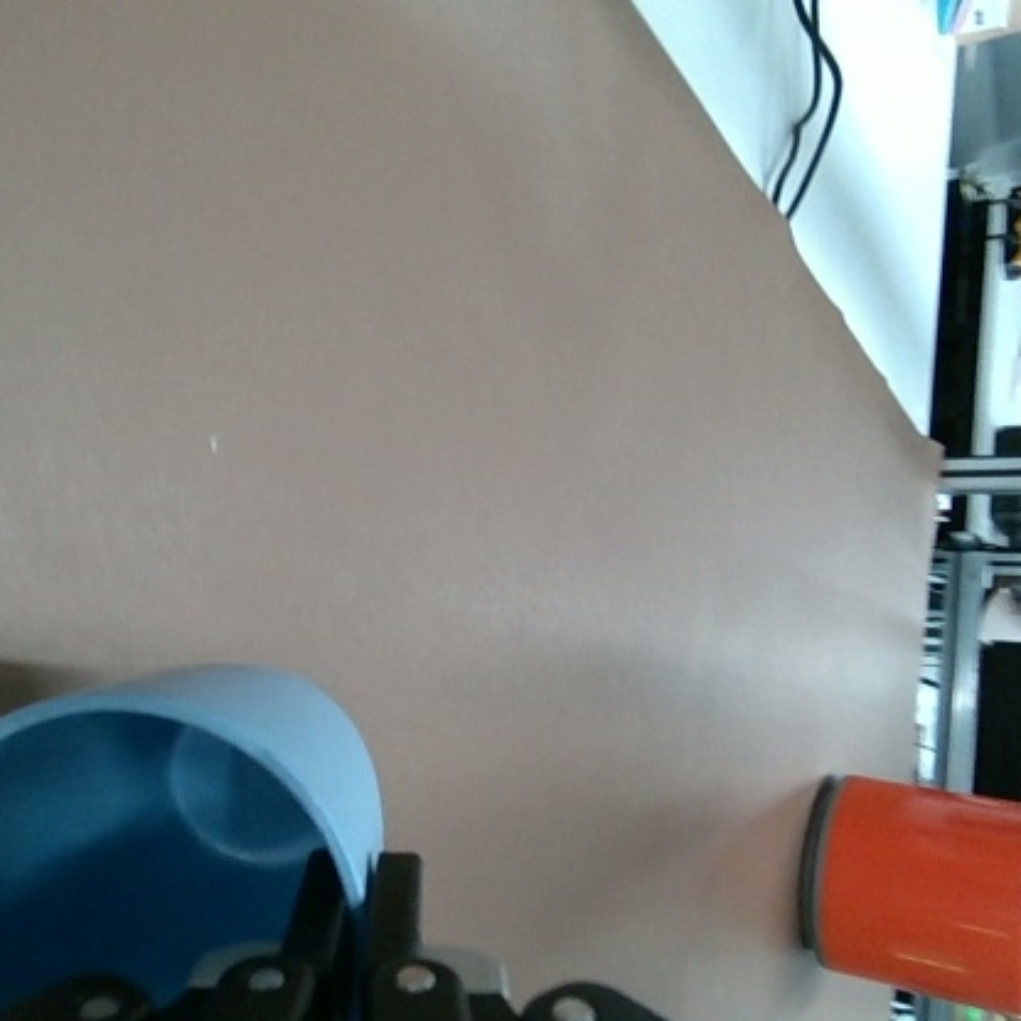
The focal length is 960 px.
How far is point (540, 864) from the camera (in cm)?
46.0
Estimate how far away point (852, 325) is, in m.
0.917
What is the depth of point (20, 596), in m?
0.240
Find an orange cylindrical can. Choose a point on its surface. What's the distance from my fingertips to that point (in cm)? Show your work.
Where the fingertips would meet: pixel (363, 946), depth ≈ 16.4 cm
Orange cylindrical can: pixel (938, 894), depth ≈ 78.0 cm
Ahead = object depth - fingertip depth = 78.0 - 16.4 = 61.6 cm
Right of the fingertips ≈ 43.5 cm
Down from the fingertips ≈ 19.2 cm
Total distance = sqrt(ahead^2 + right^2 + down^2) = sqrt(61.6^2 + 43.5^2 + 19.2^2) = 77.8 cm
